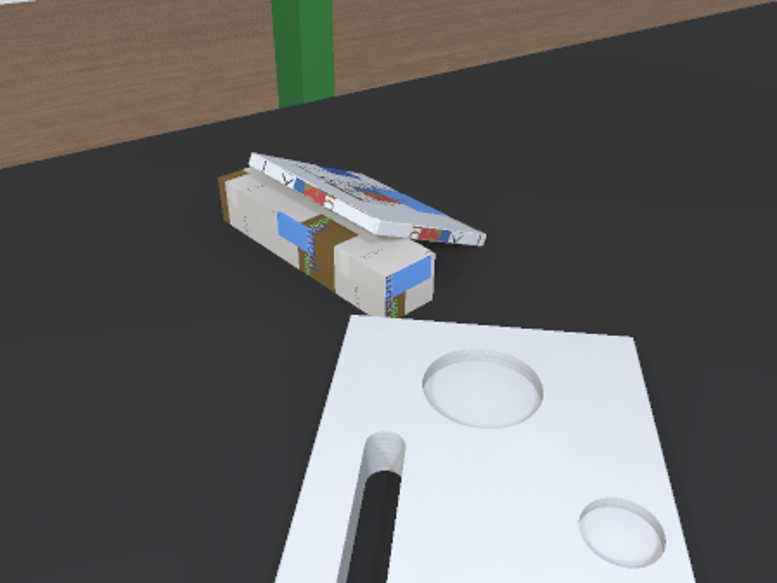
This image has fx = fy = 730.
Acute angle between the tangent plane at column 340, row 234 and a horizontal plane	0 degrees
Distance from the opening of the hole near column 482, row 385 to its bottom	0.6 centimeters
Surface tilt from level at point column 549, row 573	0 degrees
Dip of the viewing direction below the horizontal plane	34 degrees
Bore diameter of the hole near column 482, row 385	4.4 centimeters
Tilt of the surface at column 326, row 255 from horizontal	89 degrees
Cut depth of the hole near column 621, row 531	0.4 centimeters
